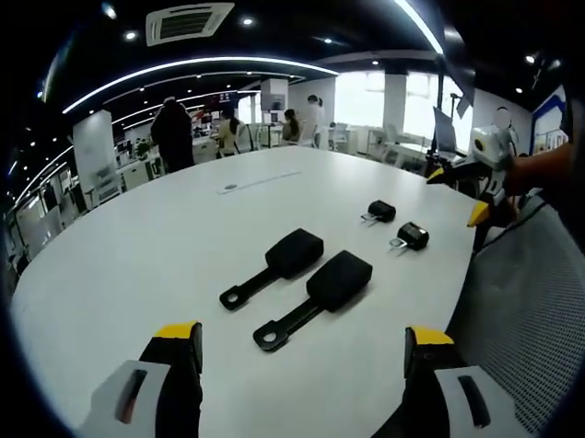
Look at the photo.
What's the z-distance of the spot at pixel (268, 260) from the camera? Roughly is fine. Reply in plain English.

I'd say 255 millimetres.

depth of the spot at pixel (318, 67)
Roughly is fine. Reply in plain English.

About 3718 millimetres from the camera.

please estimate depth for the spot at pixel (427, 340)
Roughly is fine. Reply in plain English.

69 millimetres or so.

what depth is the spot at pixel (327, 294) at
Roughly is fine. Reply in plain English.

The camera is 195 millimetres from the spot at pixel (327, 294).

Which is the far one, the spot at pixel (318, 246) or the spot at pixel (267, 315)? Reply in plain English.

It would be the spot at pixel (318, 246).

